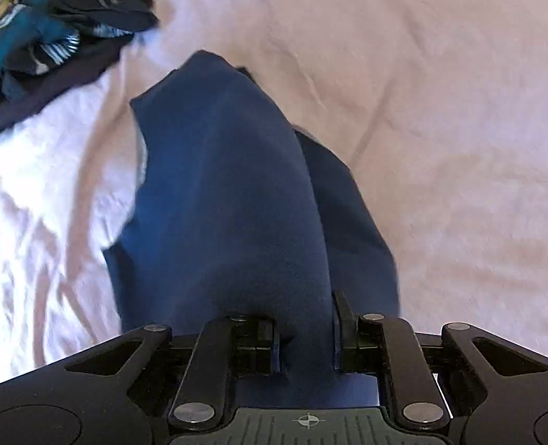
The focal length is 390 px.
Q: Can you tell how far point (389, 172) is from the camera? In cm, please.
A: About 30.9 centimetres.
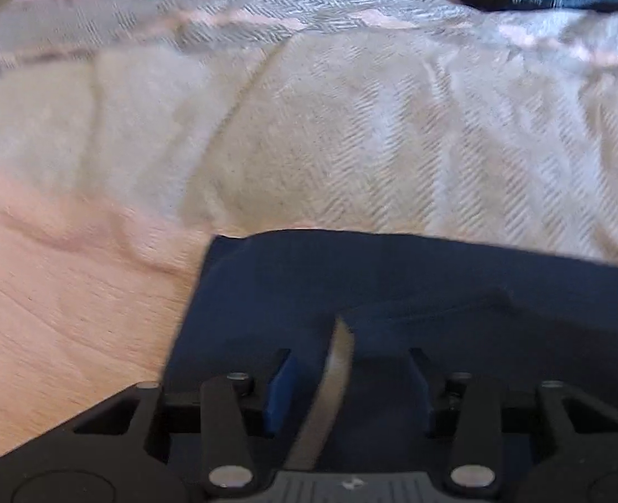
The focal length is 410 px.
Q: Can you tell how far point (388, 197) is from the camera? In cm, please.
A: About 20.0 centimetres.
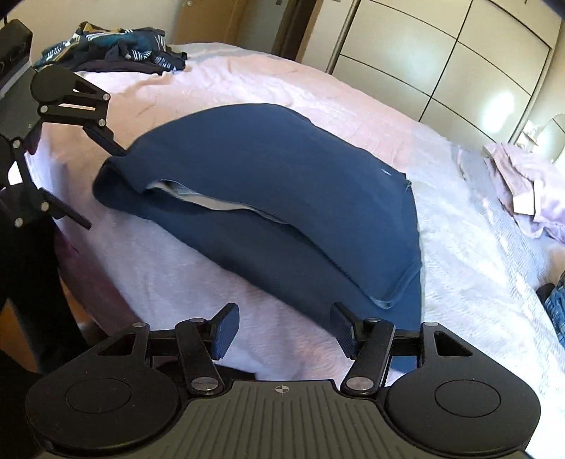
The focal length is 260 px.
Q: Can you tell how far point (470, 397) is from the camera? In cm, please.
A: About 4.4 centimetres.
